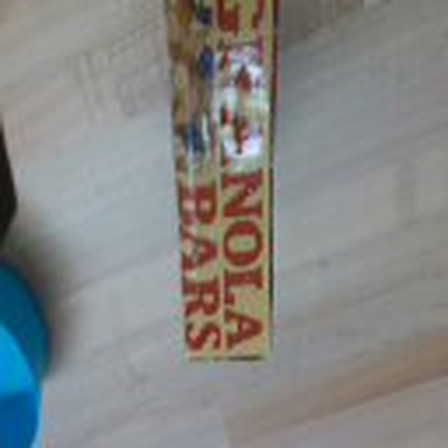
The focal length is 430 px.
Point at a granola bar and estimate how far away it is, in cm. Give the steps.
Position in the image: (222, 194)
Edges: (176, 180), (271, 180)
Apparent span = 271 - 176 = 95 px
Real span ≈ 3.0 cm
Distance = focal length · real span / apparent span = 430 · 3.0 / 95 = 13.6 cm
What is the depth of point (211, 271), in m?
0.146
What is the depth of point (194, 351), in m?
0.154
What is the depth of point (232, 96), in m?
0.130
